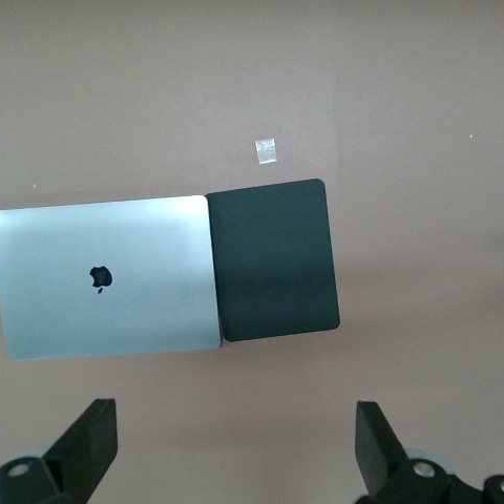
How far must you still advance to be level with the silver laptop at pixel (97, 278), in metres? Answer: 0.379 m
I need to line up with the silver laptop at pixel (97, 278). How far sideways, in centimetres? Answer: Left 21.2 cm
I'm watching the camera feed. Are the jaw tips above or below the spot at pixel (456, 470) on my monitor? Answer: Above
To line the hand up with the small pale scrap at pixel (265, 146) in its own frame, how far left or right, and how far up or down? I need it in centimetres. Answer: Right 1.3 cm, up 17.2 cm
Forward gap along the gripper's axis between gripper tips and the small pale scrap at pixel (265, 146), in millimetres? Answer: 381 mm
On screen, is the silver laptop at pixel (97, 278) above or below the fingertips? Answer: Above
